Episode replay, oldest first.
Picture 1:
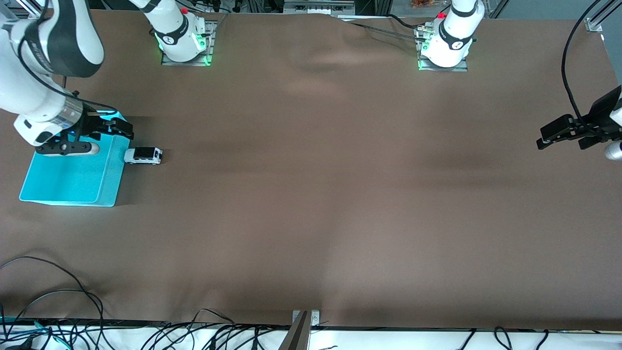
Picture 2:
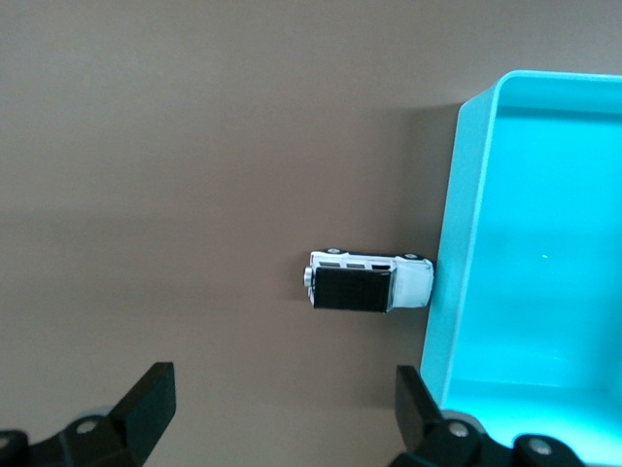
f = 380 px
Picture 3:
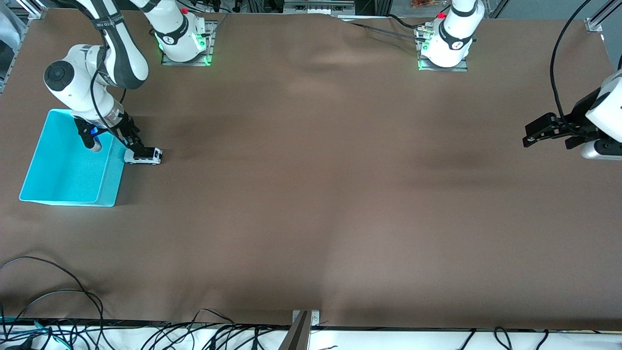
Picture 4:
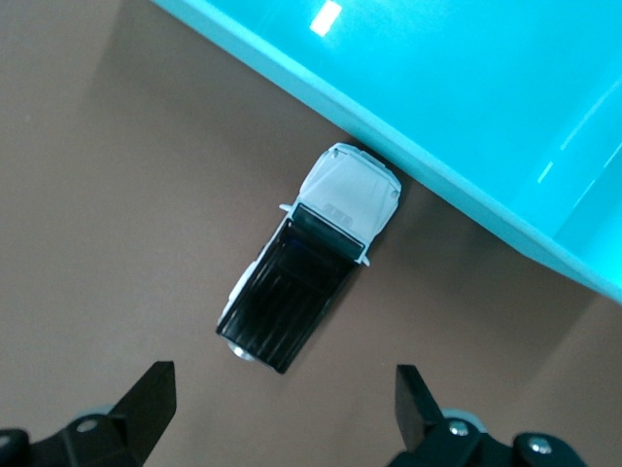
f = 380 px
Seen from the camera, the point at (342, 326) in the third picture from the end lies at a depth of 41.7 cm.
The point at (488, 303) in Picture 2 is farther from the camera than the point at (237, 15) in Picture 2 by 6.2 cm.
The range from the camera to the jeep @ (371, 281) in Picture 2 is 35.6 cm.
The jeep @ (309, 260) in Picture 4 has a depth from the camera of 19.1 cm.
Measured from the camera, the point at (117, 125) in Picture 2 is 37.2 cm away.
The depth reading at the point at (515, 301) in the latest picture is 23.5 cm.
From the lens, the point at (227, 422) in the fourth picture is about 24.9 cm away.
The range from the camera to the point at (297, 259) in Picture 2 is 40.0 cm.
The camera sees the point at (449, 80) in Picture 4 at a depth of 22.3 cm.
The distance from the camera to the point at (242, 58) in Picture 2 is 35.5 cm.
